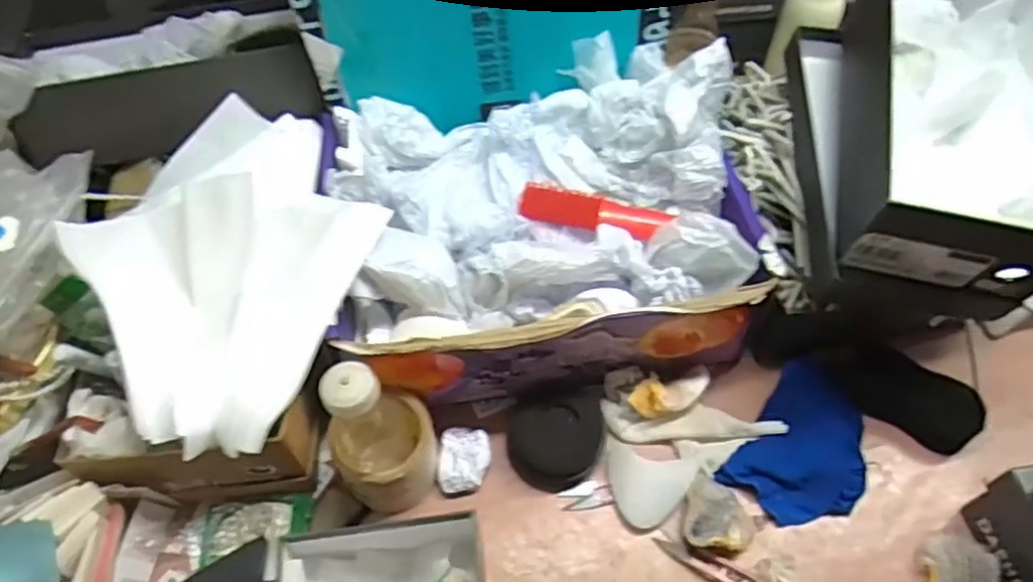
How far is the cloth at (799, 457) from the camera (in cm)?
64.4
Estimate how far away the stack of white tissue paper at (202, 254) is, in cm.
60.7
